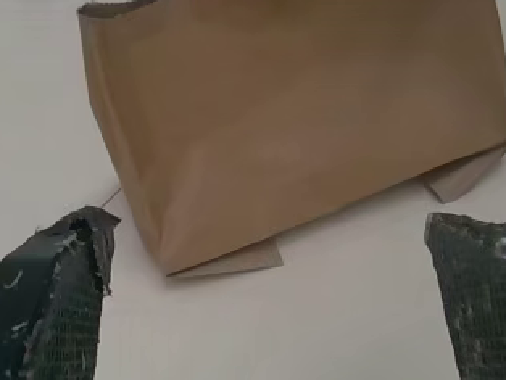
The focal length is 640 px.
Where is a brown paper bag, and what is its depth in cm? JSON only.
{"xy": [266, 99], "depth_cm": 30.7}
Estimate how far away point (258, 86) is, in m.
0.304
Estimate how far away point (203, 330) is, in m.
0.288
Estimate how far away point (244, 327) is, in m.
0.286
